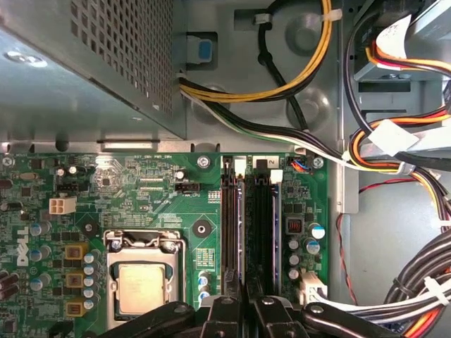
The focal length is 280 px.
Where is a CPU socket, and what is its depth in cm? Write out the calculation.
Pixel: (146, 278)
Endpoints: (107, 280), (185, 276)
Span in the image = √((185 - 107)² + (280 - 276)²) = 78 px
Actual span ≈ 4.9 cm
Distance = focal length × actual span / span in the image = 280 × 4.9 / 78 = 17.6 cm
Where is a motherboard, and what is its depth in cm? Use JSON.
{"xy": [111, 236], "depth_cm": 17.9}
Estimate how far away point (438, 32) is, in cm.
11.6
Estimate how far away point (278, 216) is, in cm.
15.6
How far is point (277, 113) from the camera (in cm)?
18.7
